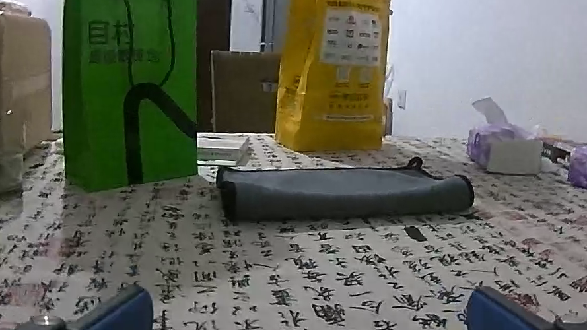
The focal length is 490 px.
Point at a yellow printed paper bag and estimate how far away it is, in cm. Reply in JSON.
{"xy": [333, 59], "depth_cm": 83.2}
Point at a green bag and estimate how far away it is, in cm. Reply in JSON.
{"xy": [128, 76], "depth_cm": 59.0}
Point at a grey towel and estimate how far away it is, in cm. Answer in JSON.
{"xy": [297, 193], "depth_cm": 52.5}
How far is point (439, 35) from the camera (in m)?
1.936
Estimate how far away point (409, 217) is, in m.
0.553
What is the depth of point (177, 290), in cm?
35.9
